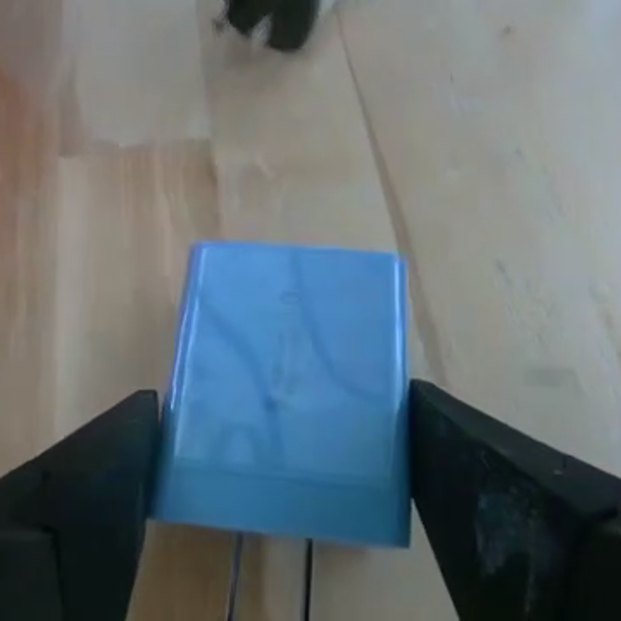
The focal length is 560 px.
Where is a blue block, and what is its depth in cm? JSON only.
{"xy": [282, 388], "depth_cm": 10.0}
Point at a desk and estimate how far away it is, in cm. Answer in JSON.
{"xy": [540, 225], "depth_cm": 14.1}
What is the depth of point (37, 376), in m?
0.13
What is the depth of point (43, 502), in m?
0.06
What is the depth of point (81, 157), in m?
0.16
